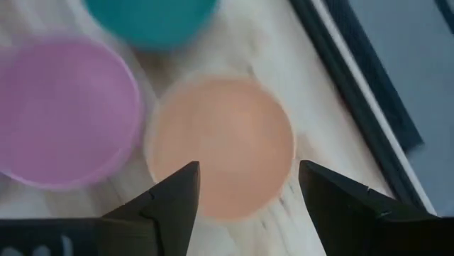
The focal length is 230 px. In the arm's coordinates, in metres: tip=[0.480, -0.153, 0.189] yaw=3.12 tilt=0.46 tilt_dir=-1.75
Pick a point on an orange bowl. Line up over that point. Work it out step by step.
Orange bowl: at (220, 145)
Where the gripper would land: (224, 157)
Offset right in the picture ≈ -0.005 m
Offset up in the picture ≈ 0.016 m
Picture right, in the arm's axes = (cos(yaw), sin(yaw)) = (cos(3.12), sin(3.12)) = (-1.000, 0.022)
Picture up, in the arm's axes = (-sin(yaw), cos(yaw)) = (-0.022, -1.000)
Move = offset right × picture right + offset up × picture up = -0.005 × (-1.000, 0.022) + 0.016 × (-0.022, -1.000) = (0.005, -0.016) m
Target = tip + move = (0.480, -0.153) + (0.005, -0.016) = (0.485, -0.169) m
Length of the move = √(0.005² + (-0.016)²) = 0.017 m
Lined up already (within 0.02 m)? 0.017 < 0.02, so yes
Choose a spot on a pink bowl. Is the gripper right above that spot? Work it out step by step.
Pink bowl: at (64, 110)
Where the gripper would land: (224, 157)
Offset right in the picture ≈ -0.198 m
Offset up in the picture ≈ 0.056 m
Picture right, in the arm's axes = (cos(yaw), sin(yaw)) = (cos(3.12), sin(3.12)) = (-1.000, 0.022)
Picture up, in the arm's axes = (-sin(yaw), cos(yaw)) = (-0.022, -1.000)
Move = offset right × picture right + offset up × picture up = -0.198 × (-1.000, 0.022) + 0.056 × (-0.022, -1.000) = (0.197, -0.060) m
Target = tip + move = (0.480, -0.153) + (0.197, -0.060) = (0.677, -0.213) m
Length of the move = √(0.197² + (-0.060)²) = 0.206 m
Lined up (within 0.02 m)? 0.206 ≥ 0.02, so no
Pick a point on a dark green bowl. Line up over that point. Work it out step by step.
Dark green bowl: at (153, 17)
Where the gripper would land: (224, 157)
Offset right in the picture ≈ -0.098 m
Offset up in the picture ≈ 0.185 m
Picture right, in the arm's axes = (cos(yaw), sin(yaw)) = (cos(3.12), sin(3.12)) = (-1.000, 0.022)
Picture up, in the arm's axes = (-sin(yaw), cos(yaw)) = (-0.022, -1.000)
Move = offset right × picture right + offset up × picture up = -0.098 × (-1.000, 0.022) + 0.185 × (-0.022, -1.000) = (0.094, -0.187) m
Target = tip + move = (0.480, -0.153) + (0.094, -0.187) = (0.574, -0.340) m
Length of the move = √(0.094² + (-0.187)²) = 0.209 m
Lined up already (within 0.02 m)? 0.209 ≥ 0.02, so no
